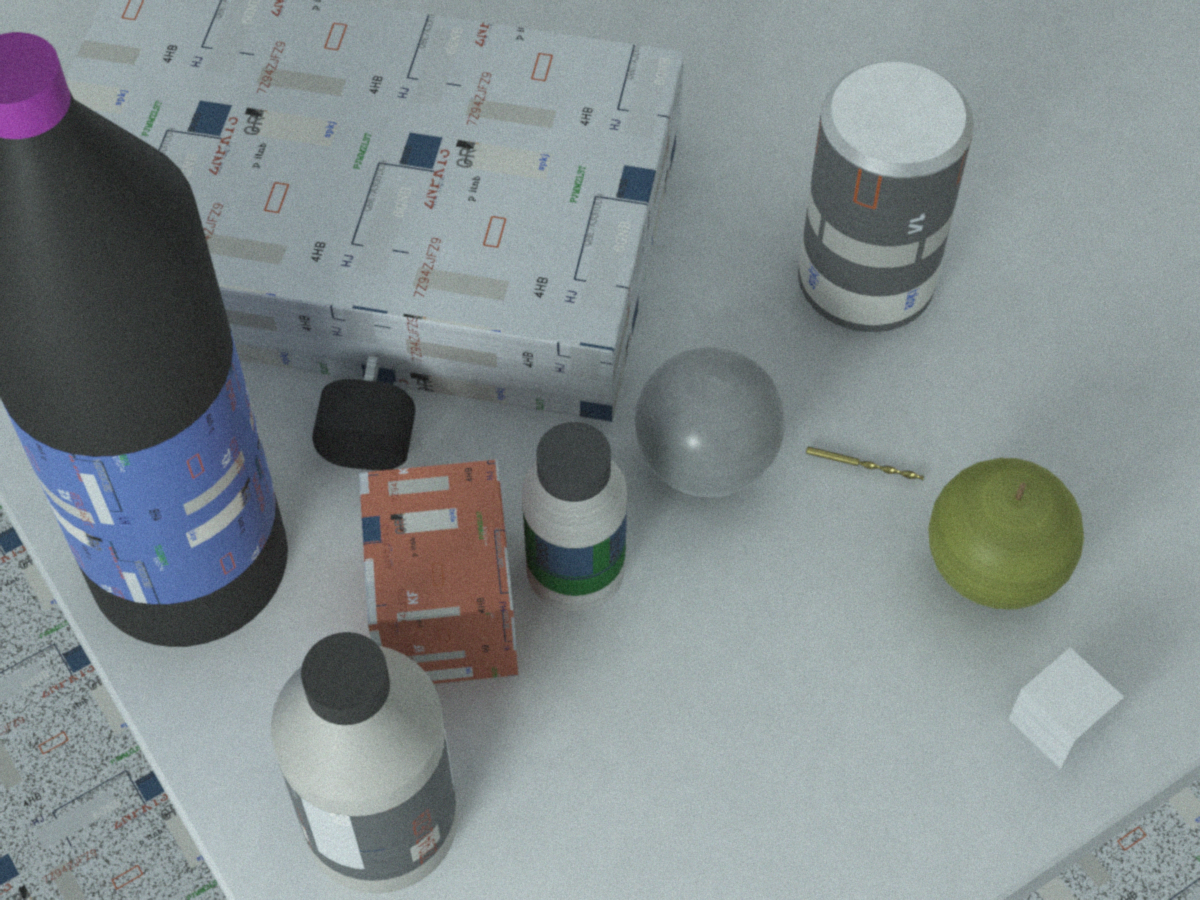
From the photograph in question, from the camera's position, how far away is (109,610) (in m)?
0.83

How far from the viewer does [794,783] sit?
810mm

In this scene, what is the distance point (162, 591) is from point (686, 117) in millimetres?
379

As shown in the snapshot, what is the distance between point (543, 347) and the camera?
0.86 meters

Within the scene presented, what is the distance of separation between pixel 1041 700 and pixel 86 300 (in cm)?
41.0

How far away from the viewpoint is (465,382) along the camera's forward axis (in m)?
0.90

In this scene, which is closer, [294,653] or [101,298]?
[101,298]

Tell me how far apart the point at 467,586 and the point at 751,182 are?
299mm

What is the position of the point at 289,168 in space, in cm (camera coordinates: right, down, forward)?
(-14.5, -13.1, 91.1)

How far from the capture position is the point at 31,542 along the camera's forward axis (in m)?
0.87

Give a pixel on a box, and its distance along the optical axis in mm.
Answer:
(406,185), 906 mm

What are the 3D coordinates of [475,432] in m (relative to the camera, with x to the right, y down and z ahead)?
(-0.057, -0.008, 0.901)

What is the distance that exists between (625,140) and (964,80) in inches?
8.16

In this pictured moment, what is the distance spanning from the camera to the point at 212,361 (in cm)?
71.1

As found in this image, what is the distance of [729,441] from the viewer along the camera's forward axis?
834 mm

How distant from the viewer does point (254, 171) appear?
2.987 ft

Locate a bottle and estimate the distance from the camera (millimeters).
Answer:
(574, 519), 791 millimeters

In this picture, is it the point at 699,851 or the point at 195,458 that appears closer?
the point at 195,458

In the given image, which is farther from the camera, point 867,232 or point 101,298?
point 867,232
